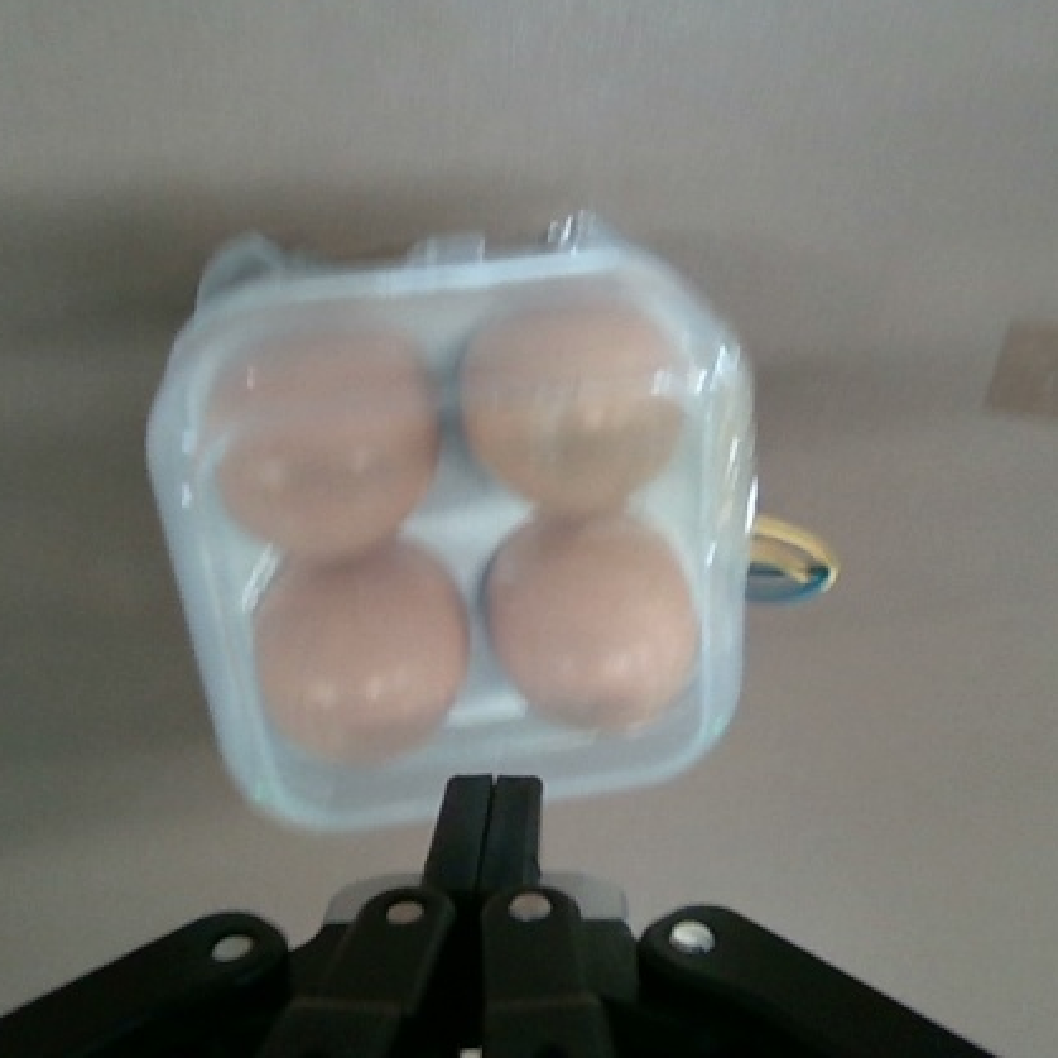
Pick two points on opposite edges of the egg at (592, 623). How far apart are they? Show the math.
Physical size ≈ 4.0 cm
Edge pixels: (490, 633), (696, 613)
Apparent size = √((696 − 490)² + (633 − 613)²) = 207 px
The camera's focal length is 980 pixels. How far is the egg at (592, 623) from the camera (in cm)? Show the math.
Depth = focal length × physical size / apparent size = 980 × 4.0 / 207 = 18.9 cm
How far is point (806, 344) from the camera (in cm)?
22.9
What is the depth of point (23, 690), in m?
0.229
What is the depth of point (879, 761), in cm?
27.8
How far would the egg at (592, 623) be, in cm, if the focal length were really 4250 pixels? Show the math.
Depth = focal length × physical size / apparent size = 4250 × 4.0 / 207 = 82.1 cm
